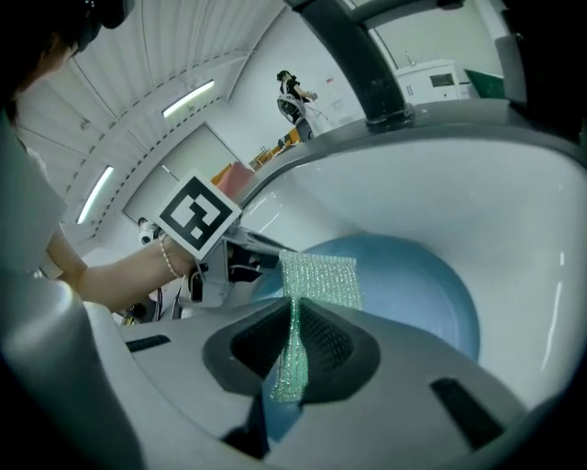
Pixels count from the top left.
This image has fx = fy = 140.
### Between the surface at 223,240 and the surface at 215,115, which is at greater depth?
The surface at 215,115.

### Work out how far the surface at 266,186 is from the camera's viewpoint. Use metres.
0.28 m.

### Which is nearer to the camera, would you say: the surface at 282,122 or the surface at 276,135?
The surface at 282,122.

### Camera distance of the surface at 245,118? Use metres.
3.33 m.

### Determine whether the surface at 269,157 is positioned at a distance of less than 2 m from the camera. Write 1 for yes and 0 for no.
0

